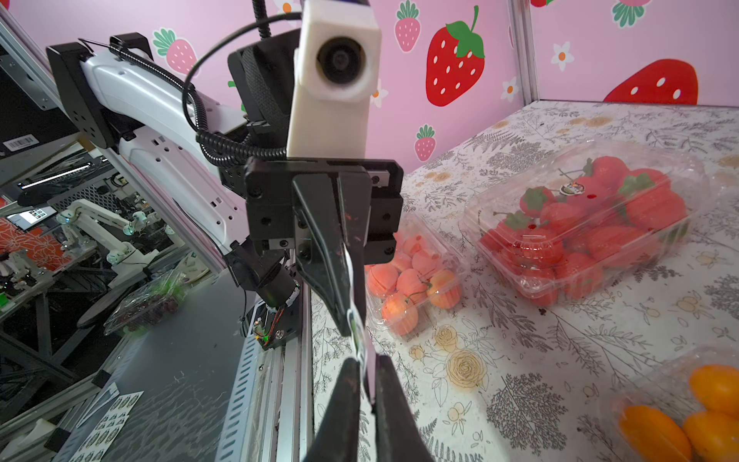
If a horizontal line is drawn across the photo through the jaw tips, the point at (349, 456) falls below it.
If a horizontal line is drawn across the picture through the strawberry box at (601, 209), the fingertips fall below it.
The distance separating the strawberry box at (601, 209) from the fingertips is 30.9 cm.
